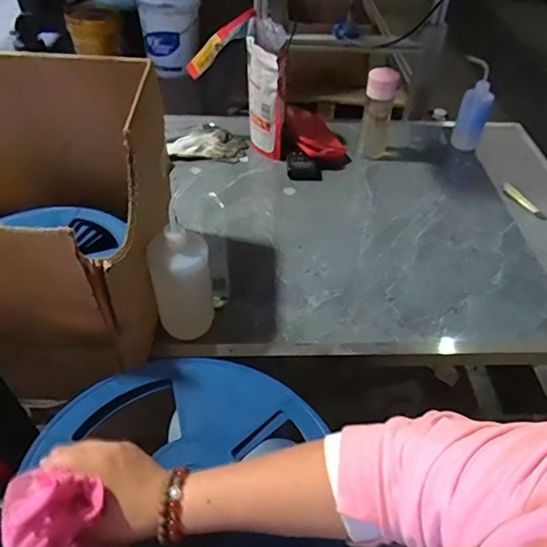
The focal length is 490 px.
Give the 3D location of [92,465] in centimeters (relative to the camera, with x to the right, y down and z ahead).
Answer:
(-14.9, 16.0, 40.3)

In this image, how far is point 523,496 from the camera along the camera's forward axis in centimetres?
25.9

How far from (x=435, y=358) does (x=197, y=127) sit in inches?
33.16

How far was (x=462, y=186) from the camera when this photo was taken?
1.225 metres

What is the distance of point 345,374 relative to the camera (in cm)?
122.1

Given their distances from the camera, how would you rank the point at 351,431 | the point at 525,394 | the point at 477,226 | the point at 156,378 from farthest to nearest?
the point at 525,394 → the point at 477,226 → the point at 156,378 → the point at 351,431

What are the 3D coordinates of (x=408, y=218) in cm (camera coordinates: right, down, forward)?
(30.8, -12.5, 109.5)

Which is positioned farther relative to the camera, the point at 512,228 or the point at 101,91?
the point at 512,228

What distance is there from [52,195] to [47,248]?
0.596m

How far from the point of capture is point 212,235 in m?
0.989

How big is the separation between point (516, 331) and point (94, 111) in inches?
33.33

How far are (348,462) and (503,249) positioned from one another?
785 millimetres

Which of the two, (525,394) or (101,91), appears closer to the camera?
(101,91)

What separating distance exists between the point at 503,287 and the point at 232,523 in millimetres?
744

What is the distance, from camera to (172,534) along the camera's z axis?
1.303ft

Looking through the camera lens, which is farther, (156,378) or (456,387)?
(456,387)

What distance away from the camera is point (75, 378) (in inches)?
26.30

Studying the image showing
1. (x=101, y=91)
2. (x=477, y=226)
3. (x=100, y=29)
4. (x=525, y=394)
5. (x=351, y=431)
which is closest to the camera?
(x=351, y=431)

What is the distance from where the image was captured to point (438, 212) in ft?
3.638

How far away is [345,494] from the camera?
0.377m

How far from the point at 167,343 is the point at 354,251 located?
0.424 meters

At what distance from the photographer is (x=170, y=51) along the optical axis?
8.372ft

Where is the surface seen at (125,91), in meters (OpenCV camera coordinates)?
(-0.240, -0.297, 0.818)
